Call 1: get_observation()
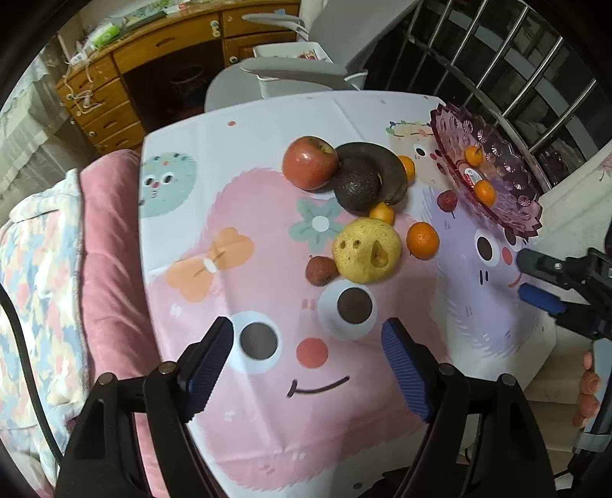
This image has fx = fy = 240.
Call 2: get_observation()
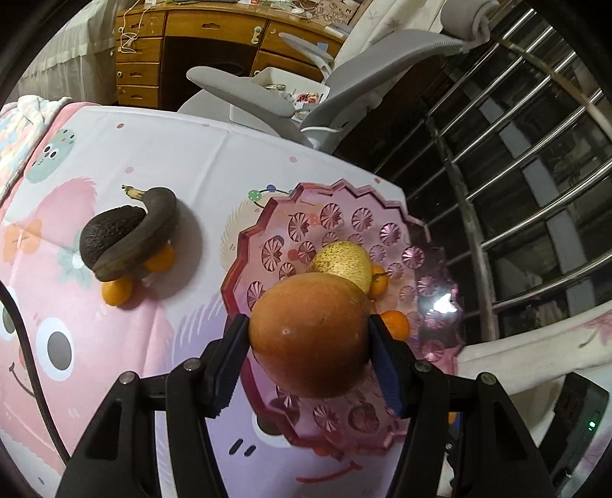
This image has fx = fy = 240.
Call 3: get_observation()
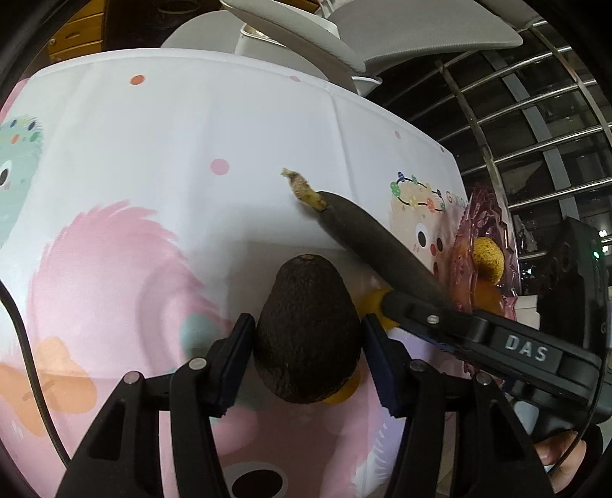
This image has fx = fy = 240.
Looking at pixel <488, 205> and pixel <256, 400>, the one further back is pixel <488, 205>.
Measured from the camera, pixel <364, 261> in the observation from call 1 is 21.7 cm away.
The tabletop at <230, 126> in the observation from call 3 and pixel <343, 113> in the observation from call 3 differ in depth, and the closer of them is the tabletop at <230, 126> in the observation from call 3.
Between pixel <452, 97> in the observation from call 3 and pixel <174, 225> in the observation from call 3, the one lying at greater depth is pixel <452, 97> in the observation from call 3.
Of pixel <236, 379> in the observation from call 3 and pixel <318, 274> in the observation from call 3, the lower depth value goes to pixel <236, 379> in the observation from call 3.
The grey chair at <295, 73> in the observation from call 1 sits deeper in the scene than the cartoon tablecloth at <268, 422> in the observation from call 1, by 16.4 cm.
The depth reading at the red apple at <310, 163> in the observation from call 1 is 24.6 cm.
